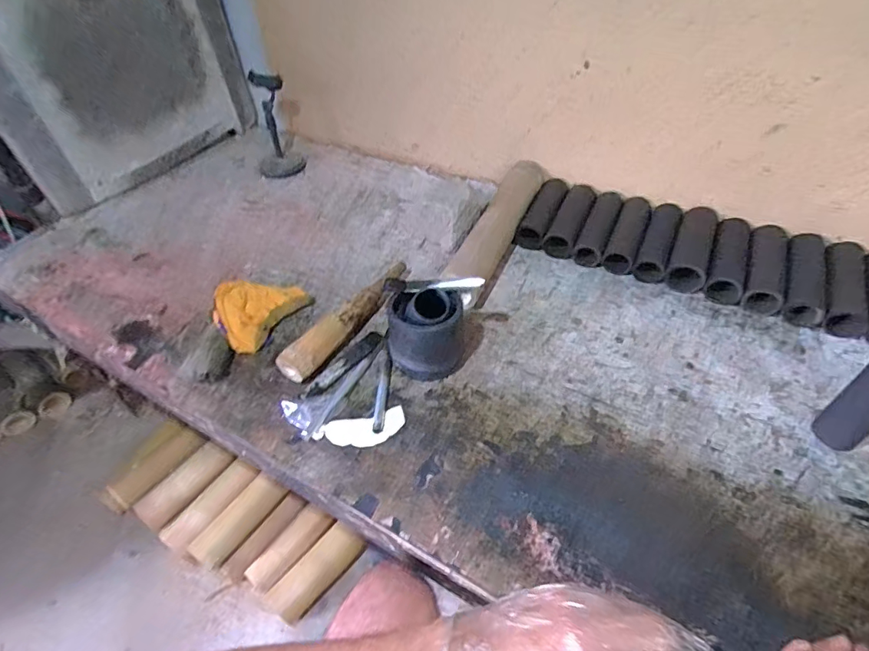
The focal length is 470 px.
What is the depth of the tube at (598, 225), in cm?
88.2
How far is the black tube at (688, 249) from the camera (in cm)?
82.8
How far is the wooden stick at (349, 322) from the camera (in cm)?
74.8
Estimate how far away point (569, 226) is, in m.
0.879
